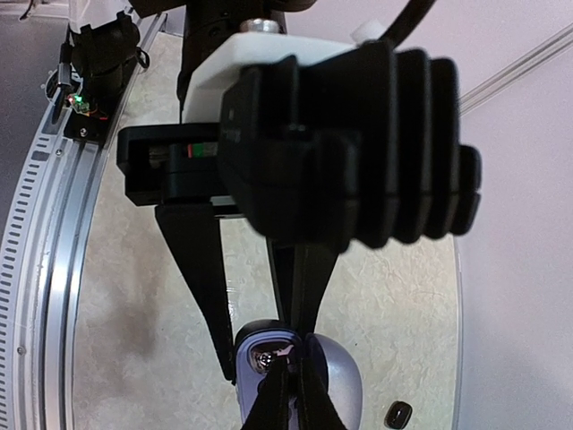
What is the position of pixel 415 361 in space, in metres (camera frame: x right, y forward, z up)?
(0.243, 0.500, -0.280)

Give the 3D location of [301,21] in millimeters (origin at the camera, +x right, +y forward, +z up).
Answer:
(26, 517, 375)

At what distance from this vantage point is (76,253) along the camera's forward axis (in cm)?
32.8

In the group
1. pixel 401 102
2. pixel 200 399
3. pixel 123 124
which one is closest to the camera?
pixel 401 102

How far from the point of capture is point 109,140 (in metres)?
0.386

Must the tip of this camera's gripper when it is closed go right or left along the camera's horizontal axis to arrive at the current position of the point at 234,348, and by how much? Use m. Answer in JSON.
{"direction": "left", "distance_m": 0.023}

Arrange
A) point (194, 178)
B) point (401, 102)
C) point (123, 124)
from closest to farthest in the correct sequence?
point (401, 102) → point (194, 178) → point (123, 124)

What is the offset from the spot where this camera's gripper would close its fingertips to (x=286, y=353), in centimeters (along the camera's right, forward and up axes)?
(-0.2, 1.4, 0.0)

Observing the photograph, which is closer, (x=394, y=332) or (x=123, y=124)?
(x=123, y=124)

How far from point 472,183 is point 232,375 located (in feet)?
0.385

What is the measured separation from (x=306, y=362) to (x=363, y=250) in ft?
1.468

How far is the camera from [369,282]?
50.3 centimetres

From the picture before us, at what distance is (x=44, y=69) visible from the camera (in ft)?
1.177

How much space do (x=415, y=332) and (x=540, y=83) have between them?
605 mm

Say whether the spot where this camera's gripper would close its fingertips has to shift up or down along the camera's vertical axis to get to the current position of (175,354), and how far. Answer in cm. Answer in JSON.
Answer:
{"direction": "down", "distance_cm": 12.8}

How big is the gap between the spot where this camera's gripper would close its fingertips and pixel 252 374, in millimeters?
20

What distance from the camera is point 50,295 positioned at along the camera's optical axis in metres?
0.297

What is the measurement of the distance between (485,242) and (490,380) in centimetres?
30.9

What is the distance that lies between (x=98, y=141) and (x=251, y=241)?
0.270 meters

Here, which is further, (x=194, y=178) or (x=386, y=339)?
(x=386, y=339)

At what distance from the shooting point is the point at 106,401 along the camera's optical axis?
289mm

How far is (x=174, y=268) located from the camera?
0.380 meters

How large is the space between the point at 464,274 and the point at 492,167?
25.8cm

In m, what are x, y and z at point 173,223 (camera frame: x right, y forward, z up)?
(-0.038, 0.098, -0.003)

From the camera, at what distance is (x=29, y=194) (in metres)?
0.314

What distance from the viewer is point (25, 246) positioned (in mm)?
296

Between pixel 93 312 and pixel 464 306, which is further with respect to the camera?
pixel 464 306
